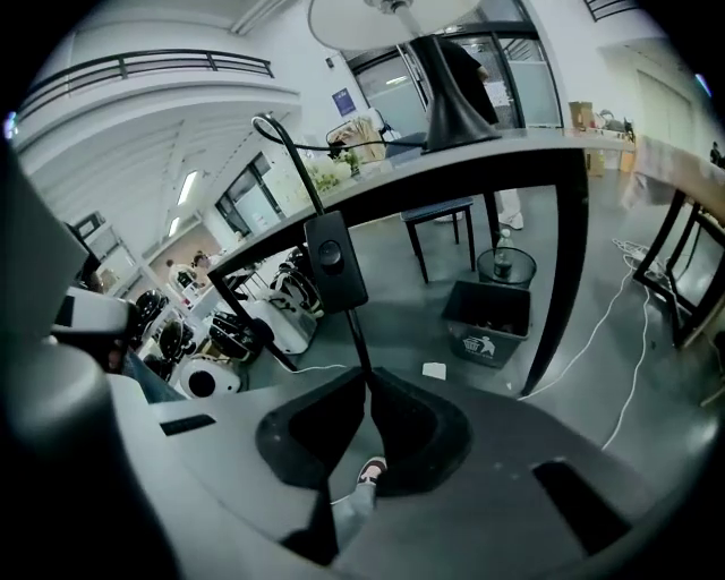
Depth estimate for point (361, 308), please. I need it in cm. Around 112 cm
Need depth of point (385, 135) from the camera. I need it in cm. Around 223 cm
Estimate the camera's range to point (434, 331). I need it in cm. Around 78 cm
